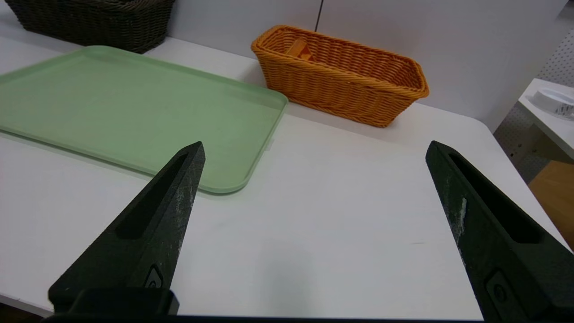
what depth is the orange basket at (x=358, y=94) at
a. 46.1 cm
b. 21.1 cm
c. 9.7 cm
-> a. 46.1 cm
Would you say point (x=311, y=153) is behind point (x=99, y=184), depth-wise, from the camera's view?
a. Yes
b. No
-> a. Yes
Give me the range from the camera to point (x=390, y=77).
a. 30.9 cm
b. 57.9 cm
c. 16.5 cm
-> b. 57.9 cm
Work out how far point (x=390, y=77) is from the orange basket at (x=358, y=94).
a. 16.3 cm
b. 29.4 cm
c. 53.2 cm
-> a. 16.3 cm
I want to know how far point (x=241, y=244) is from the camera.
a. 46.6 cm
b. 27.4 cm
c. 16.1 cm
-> b. 27.4 cm
